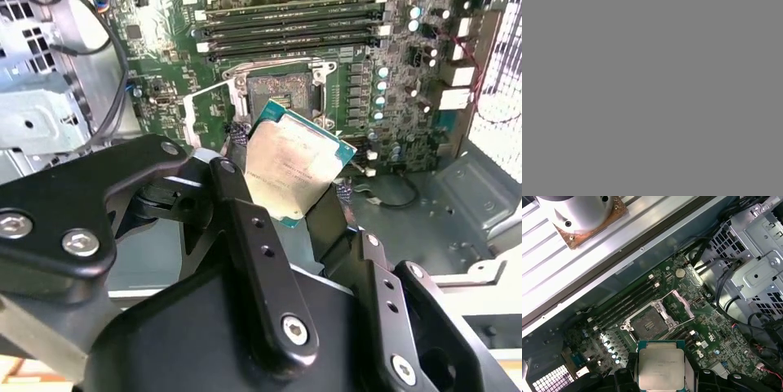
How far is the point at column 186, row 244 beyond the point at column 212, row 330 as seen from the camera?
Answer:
45 millimetres
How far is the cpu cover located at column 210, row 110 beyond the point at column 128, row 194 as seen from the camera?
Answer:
228 millimetres
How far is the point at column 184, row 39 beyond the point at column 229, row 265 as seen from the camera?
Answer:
201 millimetres
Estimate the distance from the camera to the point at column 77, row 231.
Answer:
63 millimetres
